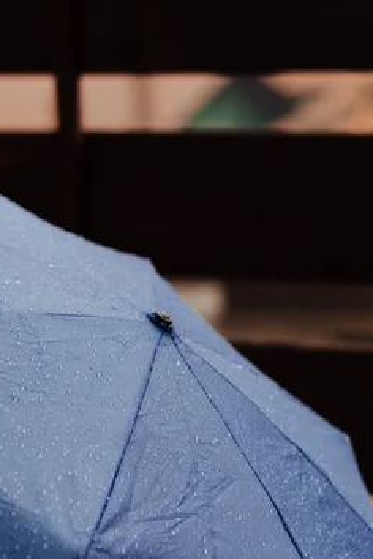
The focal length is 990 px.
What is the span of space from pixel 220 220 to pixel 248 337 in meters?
0.44

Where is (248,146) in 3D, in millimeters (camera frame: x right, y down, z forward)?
(207, -442, 3284)

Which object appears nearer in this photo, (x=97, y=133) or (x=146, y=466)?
(x=146, y=466)

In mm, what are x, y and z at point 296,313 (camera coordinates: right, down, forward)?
(379, 117, 3460)

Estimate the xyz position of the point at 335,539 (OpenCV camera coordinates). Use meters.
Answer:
(0.25, 0.44, 1.70)

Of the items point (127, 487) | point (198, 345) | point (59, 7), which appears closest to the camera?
point (127, 487)

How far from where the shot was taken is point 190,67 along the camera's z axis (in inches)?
128

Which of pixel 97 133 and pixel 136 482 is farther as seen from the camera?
pixel 97 133

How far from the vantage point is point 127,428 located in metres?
1.45

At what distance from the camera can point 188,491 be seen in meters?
1.46

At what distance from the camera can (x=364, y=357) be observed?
135 inches

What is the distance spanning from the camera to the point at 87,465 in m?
1.36

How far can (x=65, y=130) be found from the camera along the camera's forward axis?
3.33 metres

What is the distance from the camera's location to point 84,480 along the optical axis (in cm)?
134

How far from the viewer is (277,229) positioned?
11.1ft

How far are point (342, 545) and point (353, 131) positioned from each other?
181 cm

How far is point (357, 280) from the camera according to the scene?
3.37m

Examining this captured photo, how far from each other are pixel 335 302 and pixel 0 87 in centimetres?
137

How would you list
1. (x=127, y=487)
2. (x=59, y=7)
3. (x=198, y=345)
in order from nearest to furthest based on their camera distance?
(x=127, y=487) → (x=198, y=345) → (x=59, y=7)

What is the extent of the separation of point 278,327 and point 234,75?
90 centimetres

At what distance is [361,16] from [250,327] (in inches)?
44.4

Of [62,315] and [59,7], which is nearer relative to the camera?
[62,315]

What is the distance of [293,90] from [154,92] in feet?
1.52
